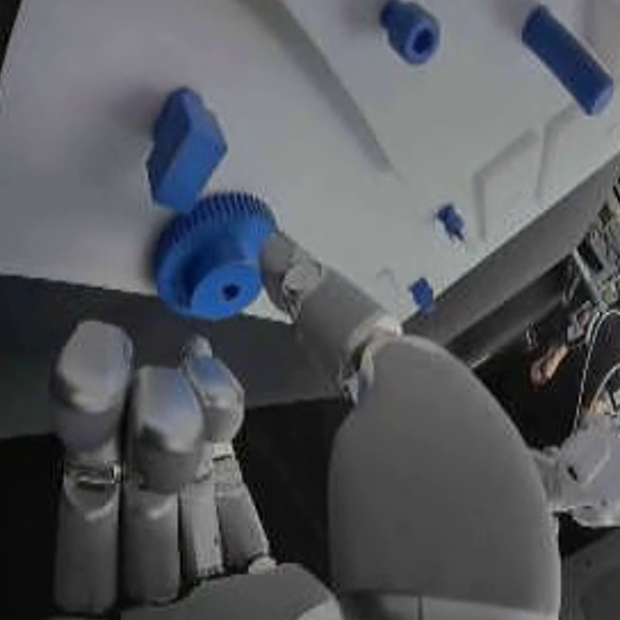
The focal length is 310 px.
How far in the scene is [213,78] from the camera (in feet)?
0.282

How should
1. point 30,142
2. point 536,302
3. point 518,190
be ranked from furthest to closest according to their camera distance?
point 536,302 → point 518,190 → point 30,142

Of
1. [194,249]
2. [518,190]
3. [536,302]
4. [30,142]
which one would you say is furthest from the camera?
[536,302]

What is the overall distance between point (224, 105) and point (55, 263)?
0.267ft

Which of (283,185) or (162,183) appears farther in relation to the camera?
(283,185)

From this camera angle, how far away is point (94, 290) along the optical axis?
0.124m

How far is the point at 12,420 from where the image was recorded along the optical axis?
147 millimetres

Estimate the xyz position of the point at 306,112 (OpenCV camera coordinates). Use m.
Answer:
(0.000, -0.060, 0.111)

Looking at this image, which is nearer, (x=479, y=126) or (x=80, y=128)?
(x=80, y=128)

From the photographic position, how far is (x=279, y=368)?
1.088ft

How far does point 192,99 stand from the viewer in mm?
79

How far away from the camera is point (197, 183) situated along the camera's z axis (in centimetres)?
7.9

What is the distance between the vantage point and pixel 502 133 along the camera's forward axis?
16.3 centimetres

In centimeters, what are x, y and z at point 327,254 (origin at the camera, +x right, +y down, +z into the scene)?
(1.1, -2.8, 19.1)

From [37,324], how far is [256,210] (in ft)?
0.379

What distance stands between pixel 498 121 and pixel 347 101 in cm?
10.4

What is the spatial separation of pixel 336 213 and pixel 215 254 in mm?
73

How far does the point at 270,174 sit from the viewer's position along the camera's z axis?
0.413 feet

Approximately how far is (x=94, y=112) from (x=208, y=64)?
1.40 inches

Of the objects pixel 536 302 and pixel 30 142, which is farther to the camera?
pixel 536 302

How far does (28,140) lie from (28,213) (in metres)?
0.024

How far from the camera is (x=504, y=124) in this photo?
0.157 meters

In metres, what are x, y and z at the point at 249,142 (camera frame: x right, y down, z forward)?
(-0.021, -0.051, 0.110)
